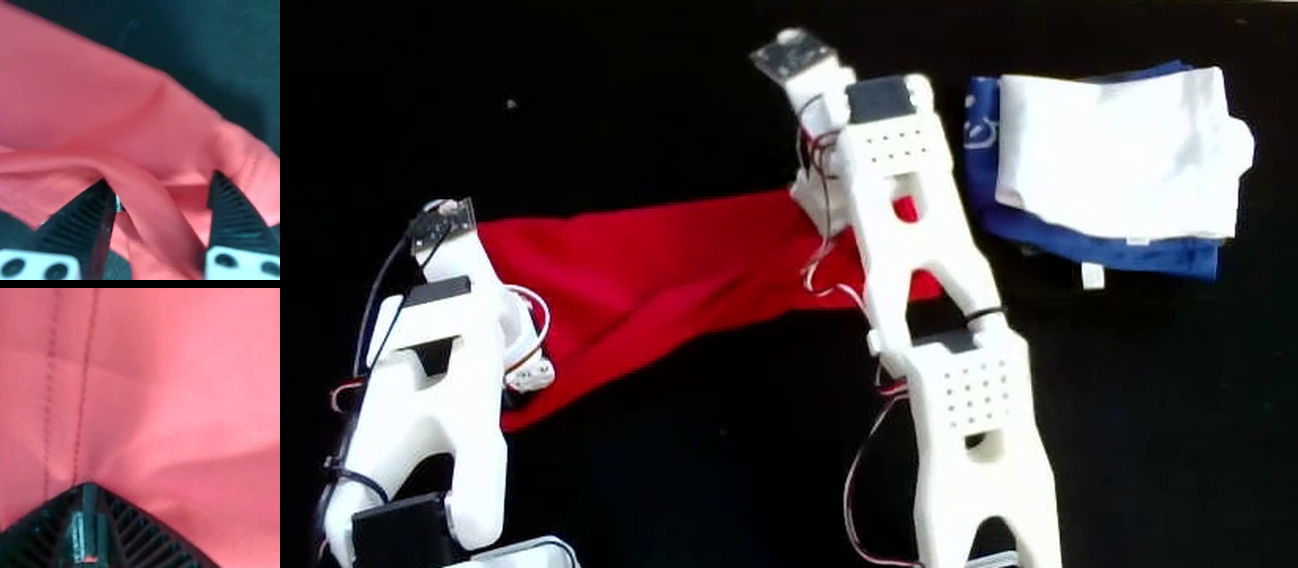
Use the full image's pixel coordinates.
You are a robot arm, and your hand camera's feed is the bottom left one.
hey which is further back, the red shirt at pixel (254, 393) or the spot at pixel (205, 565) The red shirt at pixel (254, 393)
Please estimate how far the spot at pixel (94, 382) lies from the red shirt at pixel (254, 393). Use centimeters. 4.3 centimeters
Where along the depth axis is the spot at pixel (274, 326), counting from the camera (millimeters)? 125 millimeters
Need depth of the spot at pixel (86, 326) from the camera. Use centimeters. 11.9 centimeters
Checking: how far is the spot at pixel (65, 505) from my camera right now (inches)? 4.6 inches
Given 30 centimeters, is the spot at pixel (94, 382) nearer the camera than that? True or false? True
